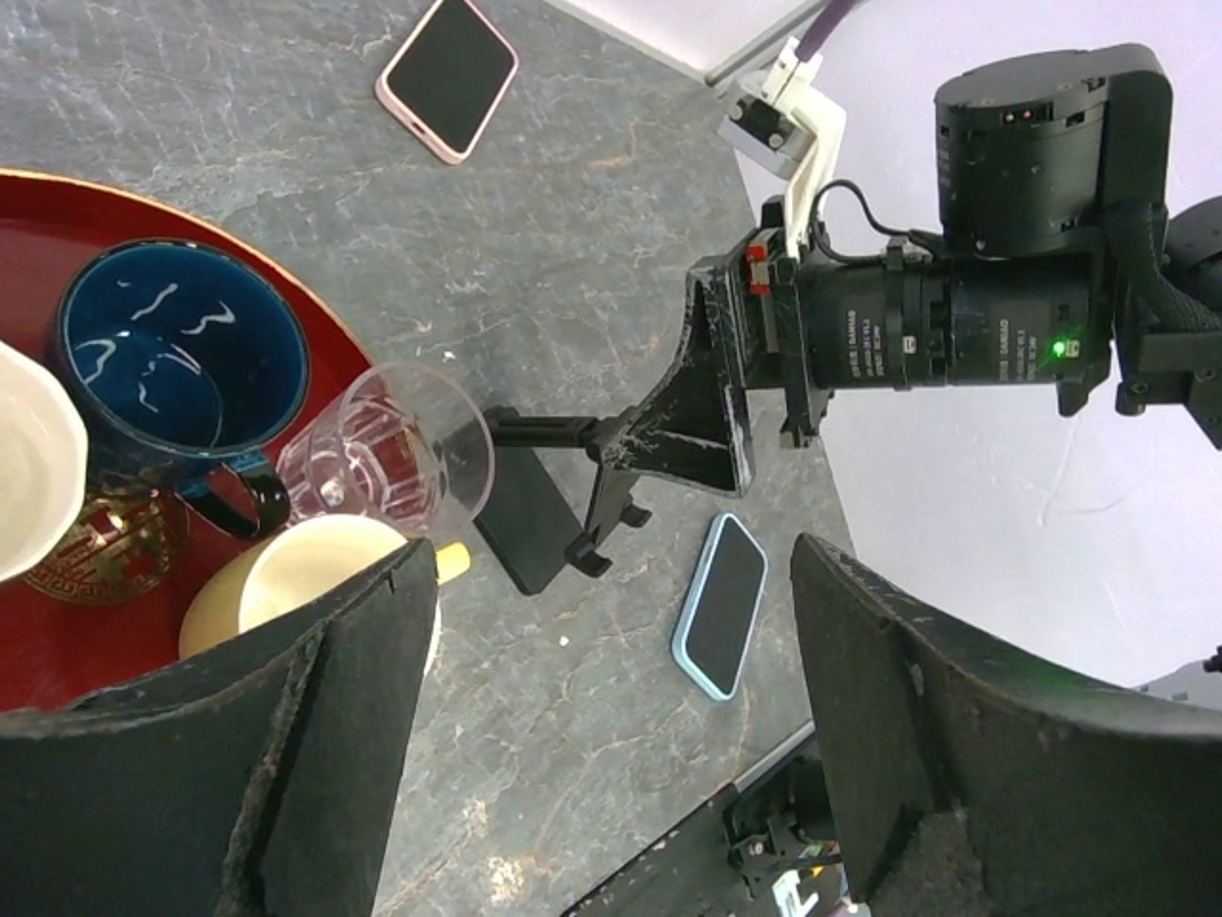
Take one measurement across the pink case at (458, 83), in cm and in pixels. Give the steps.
True size ≈ 7.6 cm
Edges: (405, 43), (493, 109)
Apparent size = sqrt((493 - 405)^2 + (109 - 43)^2) = 110 px
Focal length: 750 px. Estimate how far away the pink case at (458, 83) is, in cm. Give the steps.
Depth = focal length * true size / apparent size = 750 * 7.6 / 110 = 51.8 cm
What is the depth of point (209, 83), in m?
0.417
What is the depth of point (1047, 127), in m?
0.237
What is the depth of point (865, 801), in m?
0.105
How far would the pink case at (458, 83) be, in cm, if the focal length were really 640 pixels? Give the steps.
Depth = focal length * true size / apparent size = 640 * 7.6 / 110 = 44.2 cm
